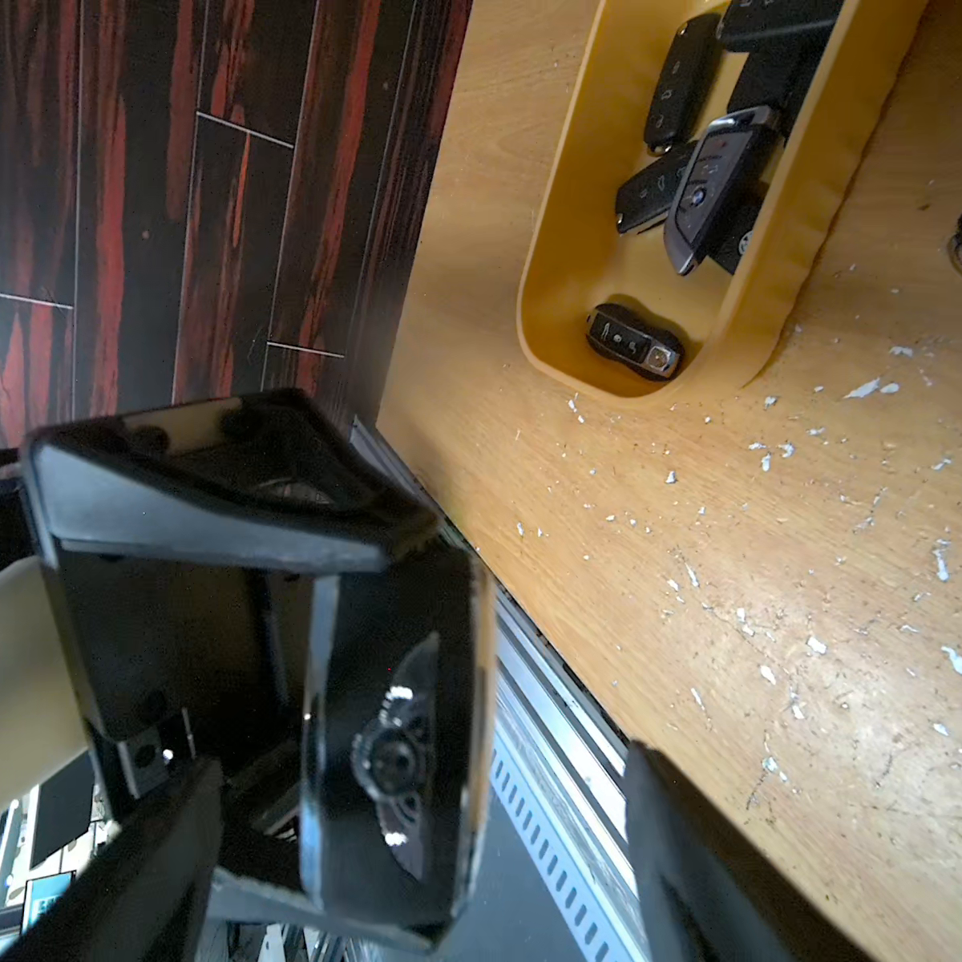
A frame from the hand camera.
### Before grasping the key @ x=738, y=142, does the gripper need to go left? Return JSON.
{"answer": false}

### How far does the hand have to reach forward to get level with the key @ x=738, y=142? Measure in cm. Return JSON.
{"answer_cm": 26.2}

